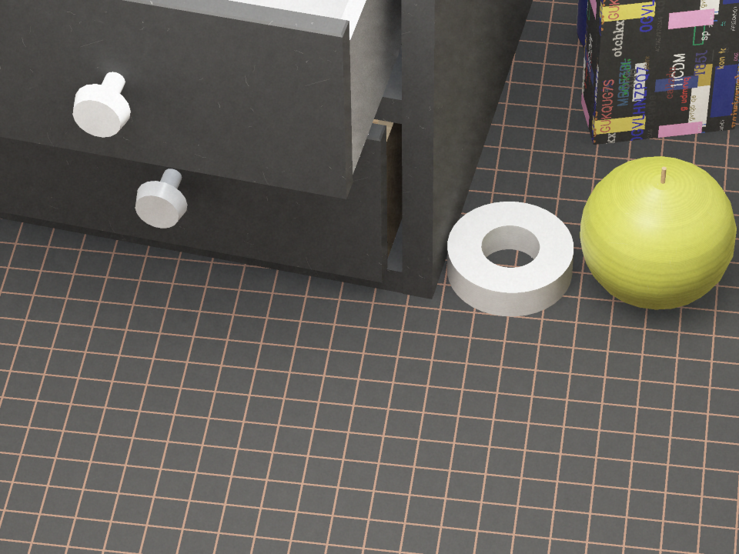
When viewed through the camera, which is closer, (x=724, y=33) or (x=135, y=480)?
(x=135, y=480)

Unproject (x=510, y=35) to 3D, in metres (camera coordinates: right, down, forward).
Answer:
(0.082, -0.141, 1.593)

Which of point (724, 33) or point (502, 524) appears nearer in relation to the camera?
point (502, 524)

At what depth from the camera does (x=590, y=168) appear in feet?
5.103

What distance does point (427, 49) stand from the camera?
1.355 meters

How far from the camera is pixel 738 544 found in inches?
53.98

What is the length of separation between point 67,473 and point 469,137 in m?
0.295

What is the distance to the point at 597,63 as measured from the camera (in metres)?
1.524

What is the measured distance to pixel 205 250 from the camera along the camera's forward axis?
1508 millimetres

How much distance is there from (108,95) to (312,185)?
0.113 m

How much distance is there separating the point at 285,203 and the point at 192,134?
0.416ft

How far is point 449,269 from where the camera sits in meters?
1.490

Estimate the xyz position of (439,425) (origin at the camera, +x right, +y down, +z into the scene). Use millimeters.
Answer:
(36, 78, 1426)

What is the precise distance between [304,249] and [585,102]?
0.212 meters

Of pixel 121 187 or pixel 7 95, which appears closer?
pixel 7 95

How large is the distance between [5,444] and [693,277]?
371 millimetres

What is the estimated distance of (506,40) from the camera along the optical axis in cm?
157.9

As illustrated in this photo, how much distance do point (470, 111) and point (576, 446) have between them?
0.205 m

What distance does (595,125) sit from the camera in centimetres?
155.6

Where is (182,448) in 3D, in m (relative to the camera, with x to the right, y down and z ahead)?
(-0.097, 0.089, 1.417)

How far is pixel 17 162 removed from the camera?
147.7 centimetres
